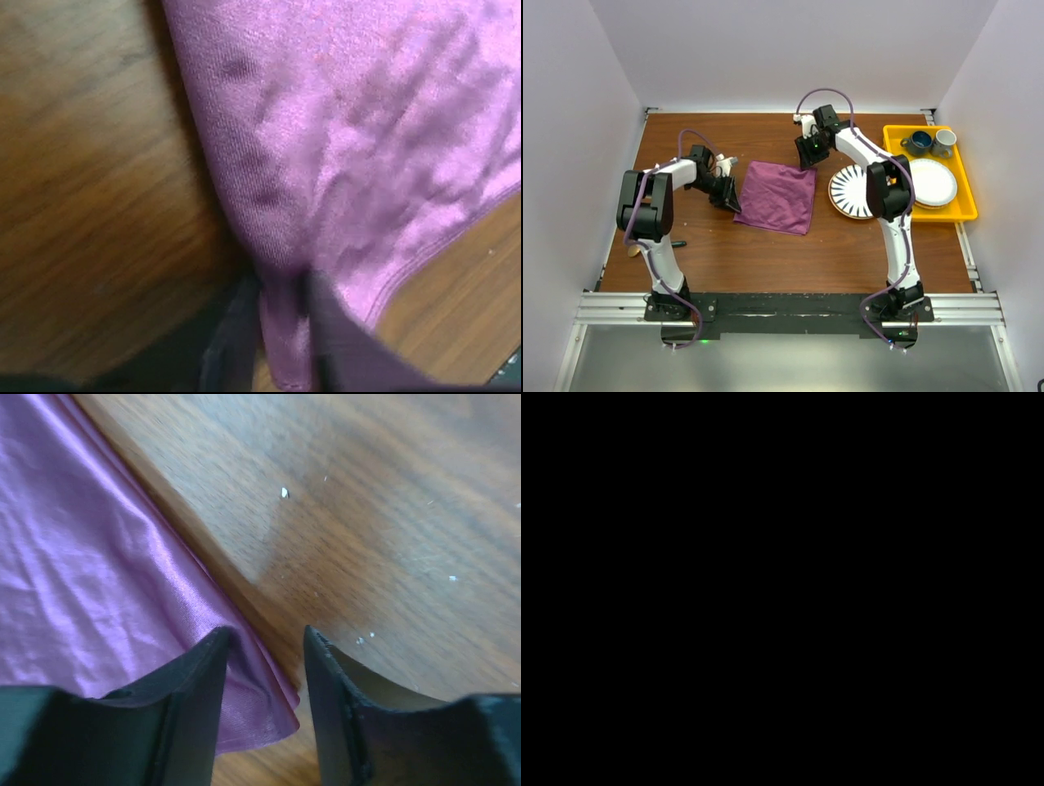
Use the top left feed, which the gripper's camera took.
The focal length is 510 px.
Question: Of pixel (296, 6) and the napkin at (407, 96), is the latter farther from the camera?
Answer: Yes.

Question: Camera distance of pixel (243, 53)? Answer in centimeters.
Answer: 11.2 cm.

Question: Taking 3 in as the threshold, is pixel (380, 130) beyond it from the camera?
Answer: Yes.

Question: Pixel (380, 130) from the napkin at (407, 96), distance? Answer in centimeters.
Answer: 1.4 cm.

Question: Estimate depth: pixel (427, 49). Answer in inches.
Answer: 5.9 in.

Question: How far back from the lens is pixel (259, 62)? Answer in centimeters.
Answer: 11.6 cm.

